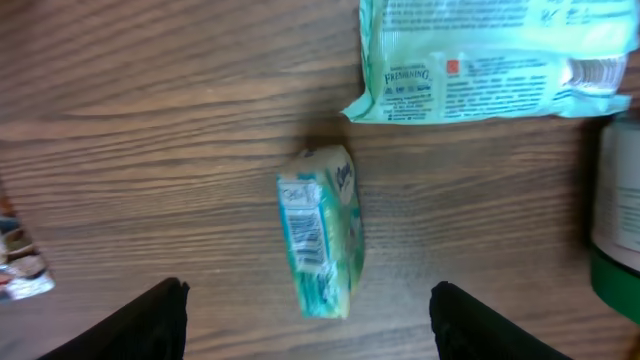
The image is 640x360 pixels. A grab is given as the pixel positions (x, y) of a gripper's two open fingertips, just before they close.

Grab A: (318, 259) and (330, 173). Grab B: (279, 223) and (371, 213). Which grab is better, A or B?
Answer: B

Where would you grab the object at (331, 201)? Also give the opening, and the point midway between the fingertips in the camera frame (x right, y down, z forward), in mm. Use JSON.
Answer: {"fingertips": [[275, 225], [377, 216]], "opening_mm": 54, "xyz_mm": [4, 22, 170]}

